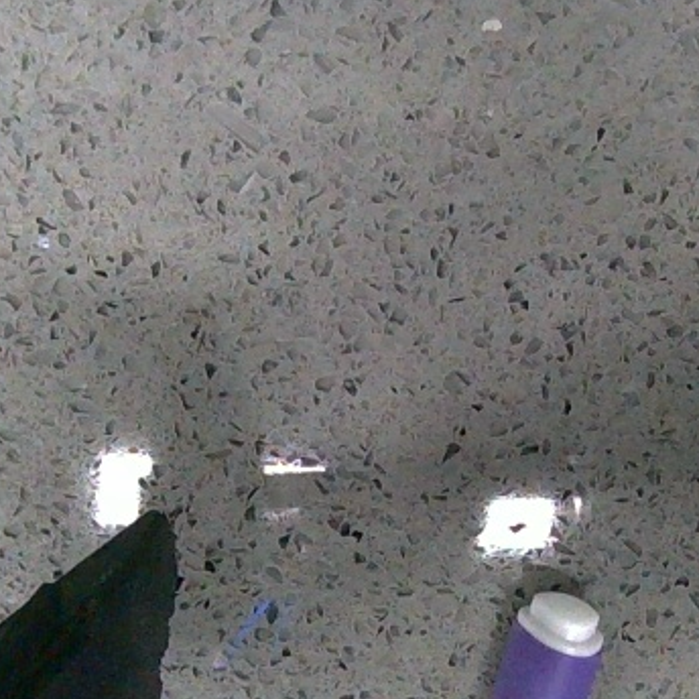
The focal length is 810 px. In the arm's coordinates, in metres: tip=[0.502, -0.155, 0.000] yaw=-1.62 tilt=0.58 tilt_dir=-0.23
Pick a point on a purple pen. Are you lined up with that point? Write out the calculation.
Purple pen: pixel (553, 649)
Going straight down, the gripper lands at: (454, 498)
Error right in the picture ≈ 0.015 m
Error up in the picture ≈ -0.023 m
Picture right, in the arm's axes = (cos(yaw), sin(yaw)) = (cos(-1.62), sin(-1.62)) = (-0.049, -0.999)
Picture up, in the arm's axes = (-sin(yaw), cos(yaw)) = (0.999, -0.049)
Move = error right × picture right + error up × picture up = 0.015 × (-0.049, -0.999) + (-0.023) × (0.999, -0.049) = (-0.024, -0.014) m
Goal = tip + move = (0.502, -0.155) + (-0.024, -0.014) = (0.478, -0.169) m
Distance to move = √((-0.024)² + (-0.014)²) = 0.028 m
Lined up (within 0.02 m)? 0.028 ≥ 0.02, so no
